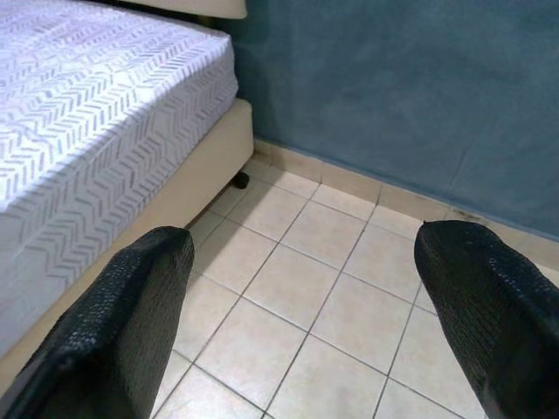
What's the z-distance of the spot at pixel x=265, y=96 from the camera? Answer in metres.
1.020 m
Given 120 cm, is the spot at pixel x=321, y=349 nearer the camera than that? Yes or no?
Yes
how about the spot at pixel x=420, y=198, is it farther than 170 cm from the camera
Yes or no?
No
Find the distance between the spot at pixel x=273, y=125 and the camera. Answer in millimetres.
1084 mm
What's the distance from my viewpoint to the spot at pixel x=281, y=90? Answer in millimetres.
974 mm
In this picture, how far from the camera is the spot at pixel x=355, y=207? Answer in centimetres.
105.0 cm
